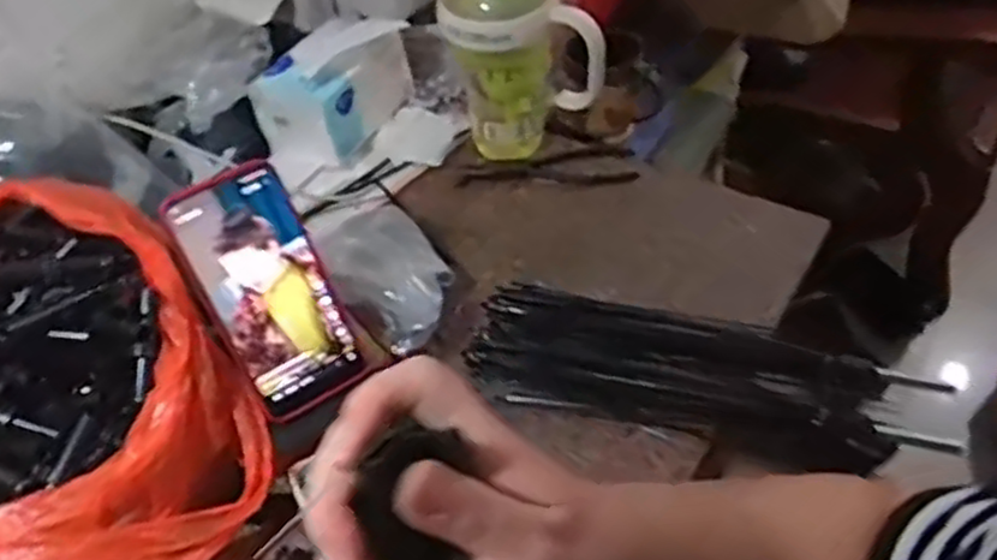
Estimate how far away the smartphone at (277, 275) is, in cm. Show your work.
Edge pixels: (208, 178), (323, 401)
True size across the view ~ 16.4 cm
Size in the image = sqrt((323 - 208)**2 + (401 - 178)**2) = 251 px
Focal length ~ 820 px
Distance = focal length * true size / size in the image = 820 * 16.4 / 251 = 53.6 cm
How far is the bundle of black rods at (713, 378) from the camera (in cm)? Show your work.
Edge pixels: (472, 336), (961, 444)
True size across the view ~ 38.0 cm
Size in the image = sqrt((961 - 472)**2 + (444 - 336)**2) = 501 px
Distance = focal length * true size / size in the image = 820 * 38.0 / 501 = 62.2 cm
